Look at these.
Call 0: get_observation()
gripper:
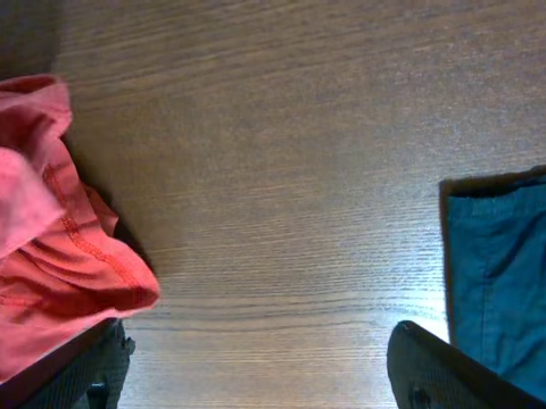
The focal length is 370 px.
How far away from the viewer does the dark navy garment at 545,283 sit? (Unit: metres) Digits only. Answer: 0.22
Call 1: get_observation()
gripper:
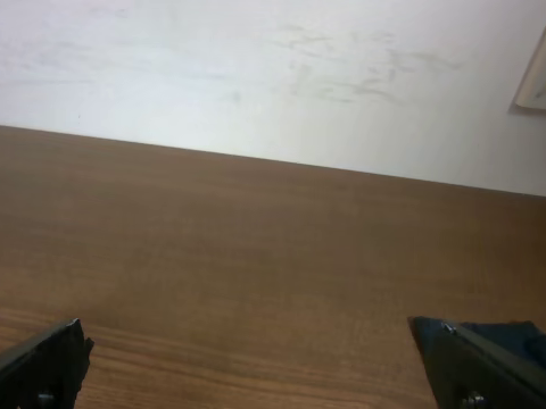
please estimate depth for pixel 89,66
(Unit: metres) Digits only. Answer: 0.57
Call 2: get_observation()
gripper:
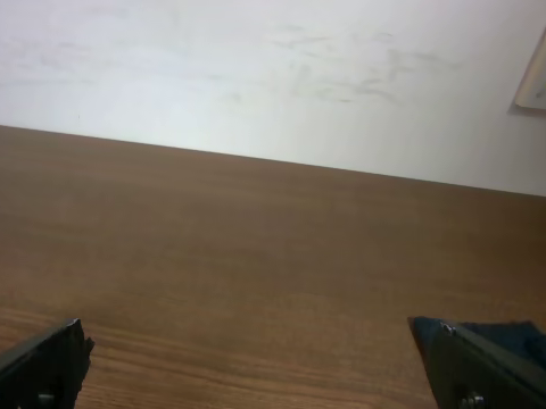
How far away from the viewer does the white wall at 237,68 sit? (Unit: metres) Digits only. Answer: 0.56
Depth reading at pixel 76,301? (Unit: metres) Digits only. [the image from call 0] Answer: 0.22
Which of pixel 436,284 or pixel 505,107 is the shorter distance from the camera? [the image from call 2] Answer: pixel 436,284
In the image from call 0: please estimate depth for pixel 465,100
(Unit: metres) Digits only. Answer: 0.20
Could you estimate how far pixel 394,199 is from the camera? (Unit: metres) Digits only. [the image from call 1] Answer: 0.56
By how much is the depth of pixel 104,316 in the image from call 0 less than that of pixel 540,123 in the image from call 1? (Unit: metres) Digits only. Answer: 0.35
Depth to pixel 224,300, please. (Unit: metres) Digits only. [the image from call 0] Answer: 0.26
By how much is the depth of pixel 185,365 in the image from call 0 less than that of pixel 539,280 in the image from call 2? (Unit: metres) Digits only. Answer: 0.14
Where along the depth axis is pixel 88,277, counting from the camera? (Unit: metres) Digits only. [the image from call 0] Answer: 0.22
